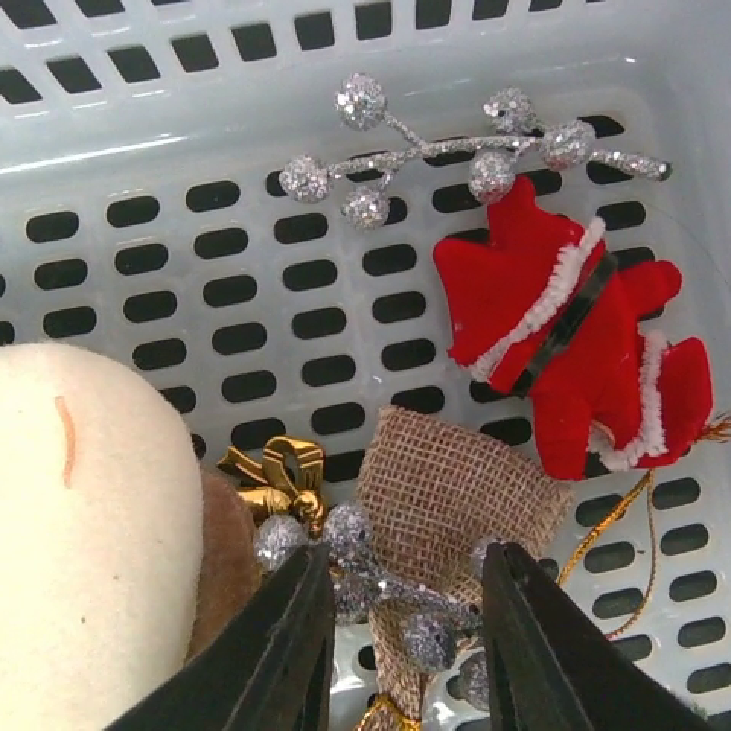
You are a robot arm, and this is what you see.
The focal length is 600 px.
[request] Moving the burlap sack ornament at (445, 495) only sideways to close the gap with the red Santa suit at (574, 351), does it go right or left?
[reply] Right
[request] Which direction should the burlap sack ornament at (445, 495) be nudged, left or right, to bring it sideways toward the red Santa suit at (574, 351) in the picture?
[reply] Right
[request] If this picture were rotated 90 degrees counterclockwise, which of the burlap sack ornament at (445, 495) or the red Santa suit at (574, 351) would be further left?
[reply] The red Santa suit
